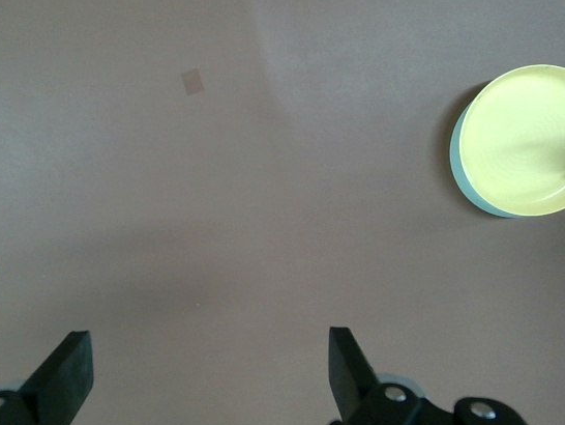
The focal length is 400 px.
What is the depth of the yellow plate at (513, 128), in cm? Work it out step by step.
Real size ≈ 18.1 cm
Edges: (512, 71), (512, 213)
Size in pixels = 213 - 71 = 142 px
Distance from the camera = focal length * real size / size in pixels = 400 * 18.1 / 142 = 51.0 cm
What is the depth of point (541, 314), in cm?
54.7
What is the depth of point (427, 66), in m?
0.519
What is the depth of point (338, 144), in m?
0.533
